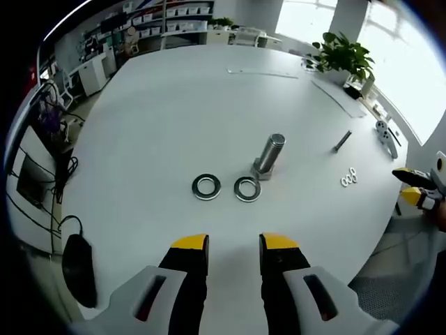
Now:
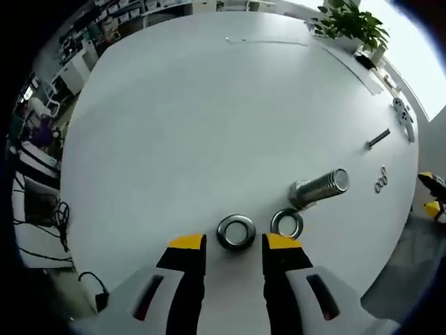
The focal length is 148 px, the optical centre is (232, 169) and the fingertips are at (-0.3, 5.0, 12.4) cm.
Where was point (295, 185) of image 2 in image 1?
[256, 160]
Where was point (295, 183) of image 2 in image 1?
[256, 159]
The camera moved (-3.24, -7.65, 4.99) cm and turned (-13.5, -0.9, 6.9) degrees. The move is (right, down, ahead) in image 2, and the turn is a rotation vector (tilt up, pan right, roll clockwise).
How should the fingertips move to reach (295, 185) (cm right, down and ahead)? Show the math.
Match in image 1: (256, 160)
Lens distortion: small
Corrected for the turn = (256, 160) rotated by (13.5, 0.9, -6.9) degrees = (256, 121)
Disparity in y = 121 - 185 = -64 px
Pixels from centre = 121 - 169 = -48 px
Depth = (focal length × move down - pixels from centre × move ahead) / disparity = (148 × (-7.65) - (-48) × 4.99) / (-64) = (-1132.2 - (-239.52)) / (-64) = -892.68 / (-64) = 13.9 cm
Right of the camera ≈ 6.4 cm
Down from the camera ≈ 1.6 cm
Offset = (right, down, depth) - fingertips = (6.4, 1.6, 13.9) - (-0.3, 5.0, 12.4) = (6.7, -3.4, 1.5) cm
Between the fingers? no
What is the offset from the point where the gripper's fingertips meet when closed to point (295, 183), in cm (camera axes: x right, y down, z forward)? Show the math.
Match in image 1: (256, 159)
Lens distortion: small
Corrected for the turn = (256, 159) rotated by (13.5, 0.9, -6.9) degrees = (256, 120)
Disparity in y = 120 - 183 = -63 px
Pixels from centre = 120 - 169 = -49 px
Depth = (focal length × move down - pixels from centre × move ahead) / disparity = (148 × (-7.65) - (-49) × 4.99) / (-63) = (-1132.2 - (-244.51)) / (-63) = -887.69 / (-63) = 14.1 cm
Right of the camera ≈ 6.5 cm
Down from the camera ≈ 1.4 cm
Offset = (right, down, depth) - fingertips = (6.5, 1.4, 14.1) - (-0.3, 5.0, 12.4) = (6.8, -3.6, 1.7) cm
Between the fingers? no
